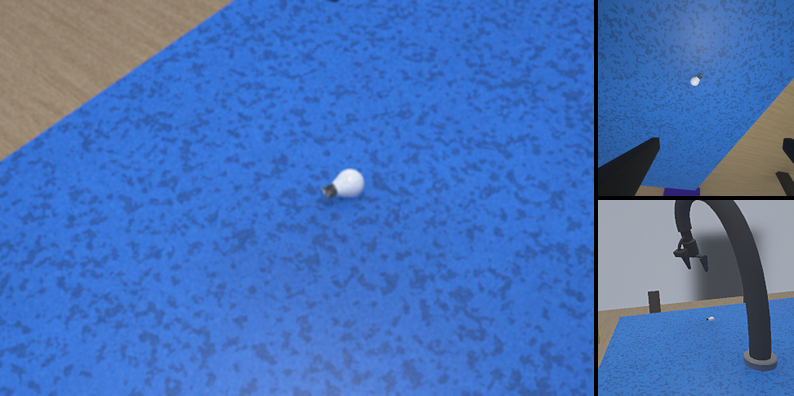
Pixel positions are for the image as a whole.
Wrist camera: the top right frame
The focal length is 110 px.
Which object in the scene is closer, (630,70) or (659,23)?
(659,23)

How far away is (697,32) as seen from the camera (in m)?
0.264

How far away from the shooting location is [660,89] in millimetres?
348

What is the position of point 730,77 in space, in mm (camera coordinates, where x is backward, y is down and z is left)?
(-320, -58, -99)

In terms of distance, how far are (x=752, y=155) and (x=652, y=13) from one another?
8.531 ft

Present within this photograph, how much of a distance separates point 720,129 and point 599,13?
1.472 feet

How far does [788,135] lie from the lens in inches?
71.53

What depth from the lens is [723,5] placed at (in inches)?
9.22

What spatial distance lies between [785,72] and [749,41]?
151 millimetres

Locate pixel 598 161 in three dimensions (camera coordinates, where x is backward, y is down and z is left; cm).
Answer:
(-55.4, 27.9, 42.4)

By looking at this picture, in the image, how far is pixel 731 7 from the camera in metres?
0.234

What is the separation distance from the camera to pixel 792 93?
4.483 feet

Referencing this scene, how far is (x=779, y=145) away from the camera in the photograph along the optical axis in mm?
1966

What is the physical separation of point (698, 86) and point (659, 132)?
0.244 metres

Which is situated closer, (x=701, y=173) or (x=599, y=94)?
(x=599, y=94)

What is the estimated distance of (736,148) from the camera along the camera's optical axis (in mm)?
2022

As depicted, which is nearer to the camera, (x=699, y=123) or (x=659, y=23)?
(x=659, y=23)

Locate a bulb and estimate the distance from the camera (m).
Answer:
(696, 79), 0.305 m
